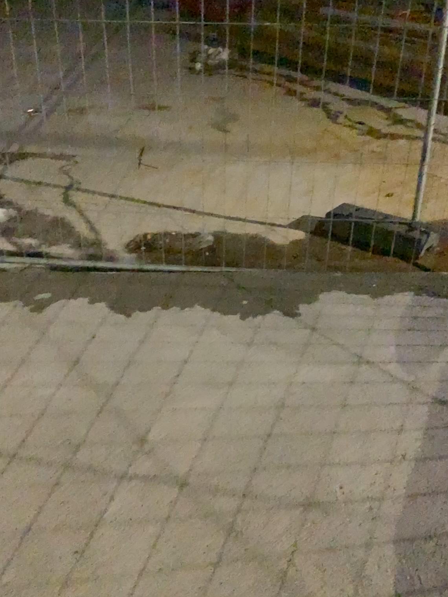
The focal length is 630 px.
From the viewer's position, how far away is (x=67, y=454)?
2045 mm

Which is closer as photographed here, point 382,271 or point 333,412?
point 333,412

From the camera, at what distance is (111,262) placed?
131 inches

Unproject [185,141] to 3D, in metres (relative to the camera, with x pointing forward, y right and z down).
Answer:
(2.99, -0.18, -0.74)

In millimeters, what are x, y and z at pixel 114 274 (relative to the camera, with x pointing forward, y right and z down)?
(3217, -559, -122)

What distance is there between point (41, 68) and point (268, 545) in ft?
7.40

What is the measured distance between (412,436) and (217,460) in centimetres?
65

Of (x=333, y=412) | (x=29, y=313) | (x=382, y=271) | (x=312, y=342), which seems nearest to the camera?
(x=333, y=412)

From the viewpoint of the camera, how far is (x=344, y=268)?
3.22 m

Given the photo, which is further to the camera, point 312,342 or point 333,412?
point 312,342

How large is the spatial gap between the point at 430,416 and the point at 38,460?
1318 millimetres

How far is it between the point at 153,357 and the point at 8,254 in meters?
1.40

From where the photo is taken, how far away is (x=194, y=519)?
70.4 inches

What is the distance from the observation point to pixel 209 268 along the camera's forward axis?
325 centimetres

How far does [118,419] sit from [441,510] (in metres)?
1.09

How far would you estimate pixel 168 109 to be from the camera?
290 centimetres

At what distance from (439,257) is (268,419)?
1657 mm

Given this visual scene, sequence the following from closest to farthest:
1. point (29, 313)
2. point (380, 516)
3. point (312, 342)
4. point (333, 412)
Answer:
point (380, 516)
point (333, 412)
point (312, 342)
point (29, 313)

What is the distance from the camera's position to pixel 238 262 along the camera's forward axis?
10.9ft

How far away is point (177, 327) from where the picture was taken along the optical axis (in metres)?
2.73

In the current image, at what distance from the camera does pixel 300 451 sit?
2019mm

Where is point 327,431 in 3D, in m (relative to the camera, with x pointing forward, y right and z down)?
(2.10, 0.35, 0.45)
